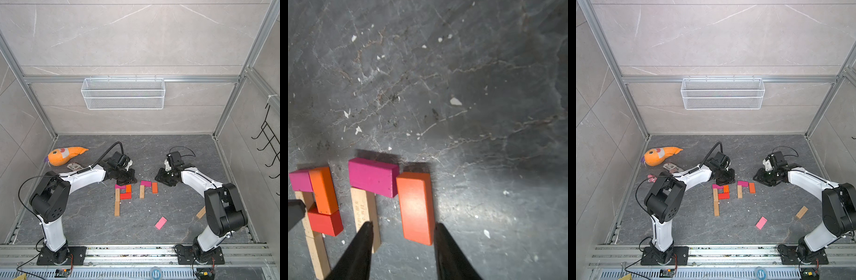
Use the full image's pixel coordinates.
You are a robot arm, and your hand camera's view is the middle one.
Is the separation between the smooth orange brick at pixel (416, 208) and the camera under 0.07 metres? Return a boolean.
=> false
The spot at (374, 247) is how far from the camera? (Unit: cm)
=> 18.0
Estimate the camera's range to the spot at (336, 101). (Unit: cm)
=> 18.0
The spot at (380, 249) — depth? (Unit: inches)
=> 7.6
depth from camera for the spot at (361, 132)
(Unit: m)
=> 0.174
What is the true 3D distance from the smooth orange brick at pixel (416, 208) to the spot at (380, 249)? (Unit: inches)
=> 3.8
